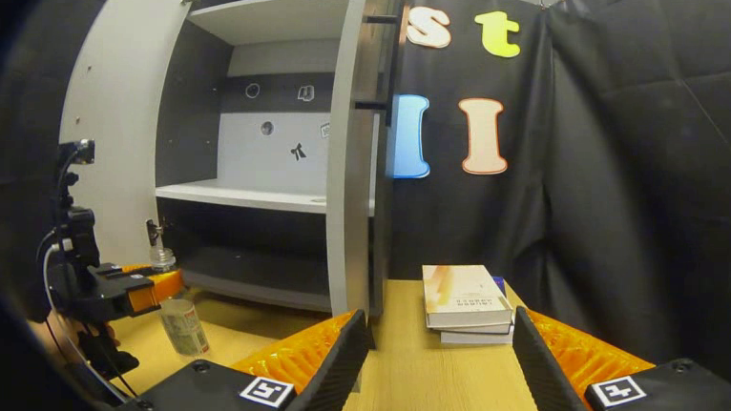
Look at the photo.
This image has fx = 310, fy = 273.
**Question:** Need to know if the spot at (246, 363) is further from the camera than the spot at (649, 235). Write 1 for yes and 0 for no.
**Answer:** 0

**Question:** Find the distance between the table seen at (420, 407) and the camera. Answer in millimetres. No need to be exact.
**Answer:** Roughly 426 millimeters

